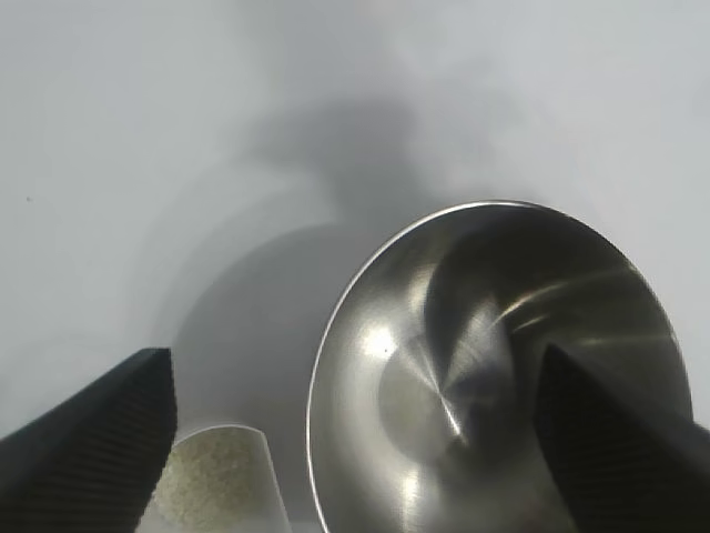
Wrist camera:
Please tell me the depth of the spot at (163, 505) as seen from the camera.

31.2cm

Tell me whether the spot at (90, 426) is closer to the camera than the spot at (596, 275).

Yep

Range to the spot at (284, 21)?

36.9cm

